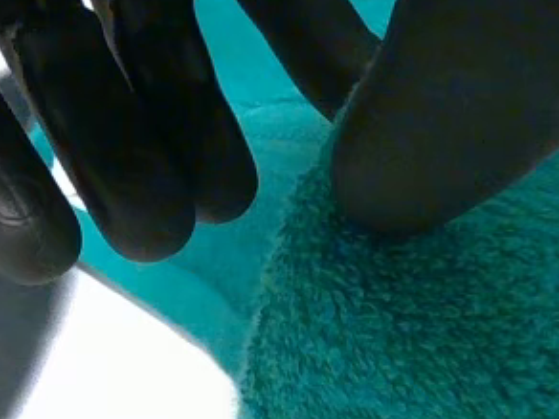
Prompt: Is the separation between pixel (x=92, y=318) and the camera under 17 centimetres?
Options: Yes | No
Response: No

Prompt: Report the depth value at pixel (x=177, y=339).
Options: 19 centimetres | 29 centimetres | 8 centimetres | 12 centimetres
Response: 29 centimetres

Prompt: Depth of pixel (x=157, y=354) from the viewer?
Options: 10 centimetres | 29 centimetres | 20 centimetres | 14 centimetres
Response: 29 centimetres

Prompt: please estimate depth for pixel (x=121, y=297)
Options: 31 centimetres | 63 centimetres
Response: 31 centimetres

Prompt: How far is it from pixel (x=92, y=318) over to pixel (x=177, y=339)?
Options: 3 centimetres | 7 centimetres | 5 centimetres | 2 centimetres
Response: 5 centimetres

